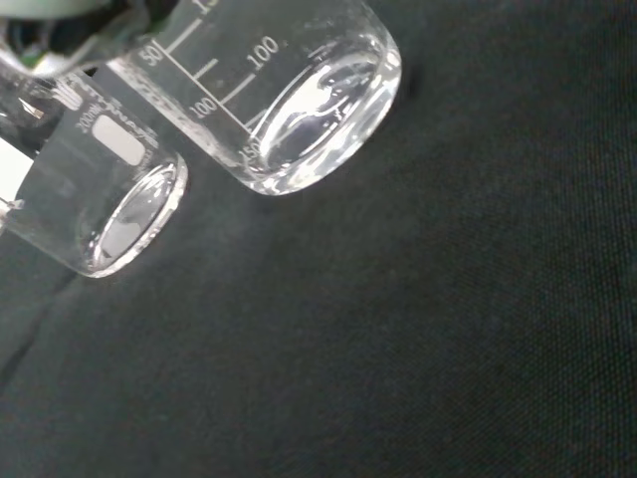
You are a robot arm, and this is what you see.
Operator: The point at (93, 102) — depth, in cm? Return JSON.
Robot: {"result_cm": 22.3}
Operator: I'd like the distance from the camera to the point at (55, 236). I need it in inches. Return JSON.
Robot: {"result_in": 9.4}
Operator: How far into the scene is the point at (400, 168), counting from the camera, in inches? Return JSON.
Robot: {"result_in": 5.9}
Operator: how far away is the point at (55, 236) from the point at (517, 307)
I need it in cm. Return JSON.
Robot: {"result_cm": 19.2}
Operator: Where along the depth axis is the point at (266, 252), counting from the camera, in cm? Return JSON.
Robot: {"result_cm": 17.0}
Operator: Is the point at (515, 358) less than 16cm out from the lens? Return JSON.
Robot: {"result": true}
